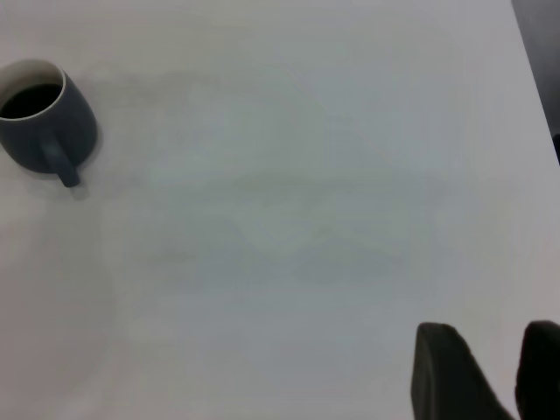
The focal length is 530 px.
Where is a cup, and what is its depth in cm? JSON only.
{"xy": [45, 114], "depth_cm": 48.1}
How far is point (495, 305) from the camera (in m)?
0.486
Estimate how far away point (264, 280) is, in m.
0.496
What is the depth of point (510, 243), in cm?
51.8
